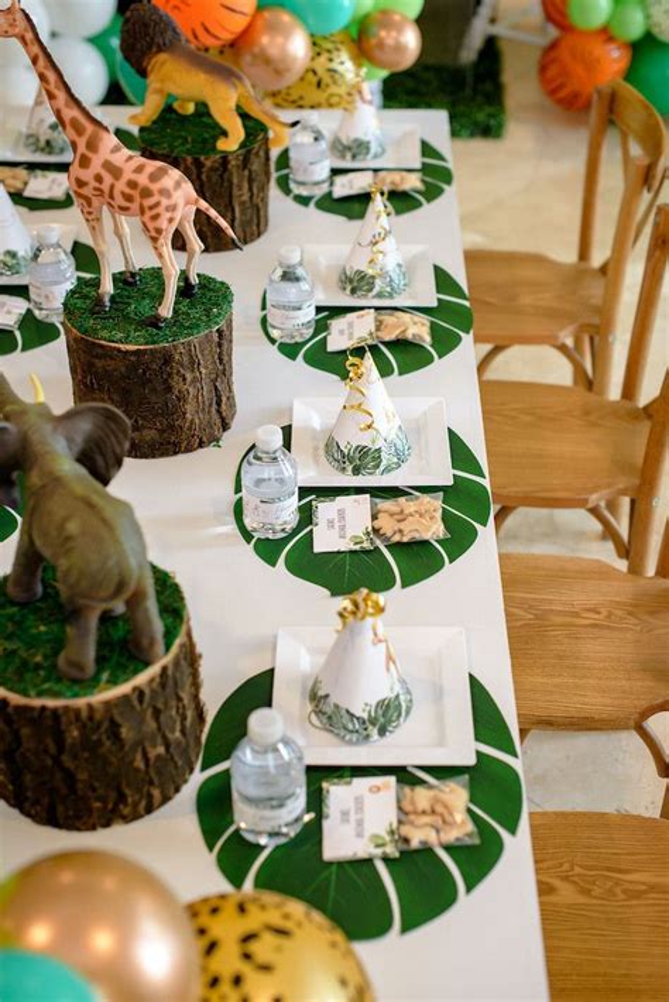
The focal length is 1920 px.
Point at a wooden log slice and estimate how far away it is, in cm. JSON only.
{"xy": [158, 381], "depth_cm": 215.3}
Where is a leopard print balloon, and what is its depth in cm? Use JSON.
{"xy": [325, 75], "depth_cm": 321.8}
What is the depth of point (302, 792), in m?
1.755
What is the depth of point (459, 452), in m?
2.218
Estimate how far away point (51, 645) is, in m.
1.722
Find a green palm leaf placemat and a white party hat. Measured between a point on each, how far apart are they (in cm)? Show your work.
Green palm leaf placemat: pixel (362, 877), depth ≈ 172.2 cm
White party hat: pixel (360, 676), depth ≈ 180.6 cm
Offset in the image plane ≈ 17.2 cm
Depth offset = 180.6 − 172.2 = 8.4 cm
Total distance = √(offset in the image plane² + depth offset²) = √(17.2² + 8.4²) = 19.1 cm
